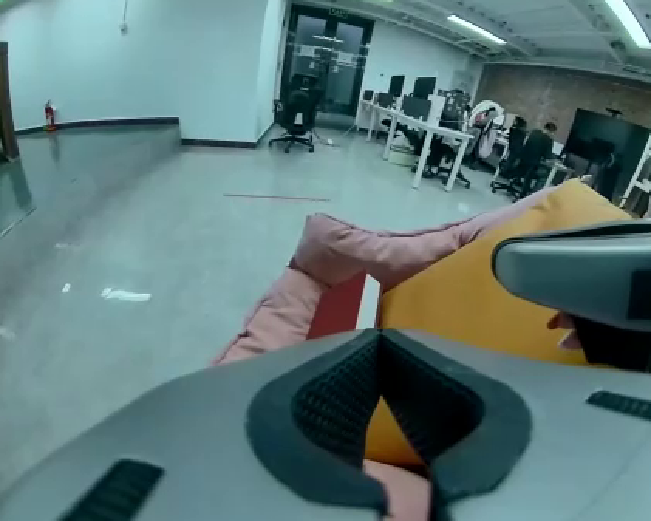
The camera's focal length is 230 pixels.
the point at (x=255, y=226) depth estimate (metres): 1.61
the point at (x=342, y=2) vs the point at (x=532, y=31) nearer: point at (x=532, y=31)
which nearer the point at (x=339, y=138) vs the point at (x=477, y=110): point at (x=477, y=110)
line length the point at (x=339, y=138) to the point at (x=342, y=2) (metres): 2.83
direct distance the point at (x=255, y=226)–the point at (x=532, y=31) (metres): 5.08
depth to the point at (x=555, y=34) (metres): 1.37
lens-to-point at (x=266, y=241) distance (metres): 1.49
